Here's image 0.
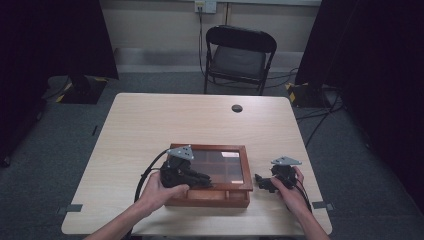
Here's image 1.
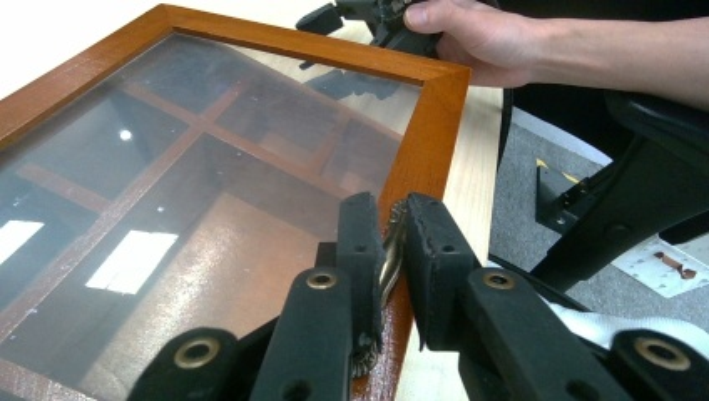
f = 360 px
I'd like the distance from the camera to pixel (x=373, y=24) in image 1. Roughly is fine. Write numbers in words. three hundred fourteen millimetres
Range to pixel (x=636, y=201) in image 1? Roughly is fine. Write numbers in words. three hundred eighty-five millimetres
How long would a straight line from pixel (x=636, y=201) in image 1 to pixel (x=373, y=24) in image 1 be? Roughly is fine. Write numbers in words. three hundred thirty-one millimetres
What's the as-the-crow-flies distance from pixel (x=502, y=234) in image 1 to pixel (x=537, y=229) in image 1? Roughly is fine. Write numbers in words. one hundred ninety millimetres
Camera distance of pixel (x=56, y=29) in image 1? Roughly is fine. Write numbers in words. two hundred sixty-one millimetres
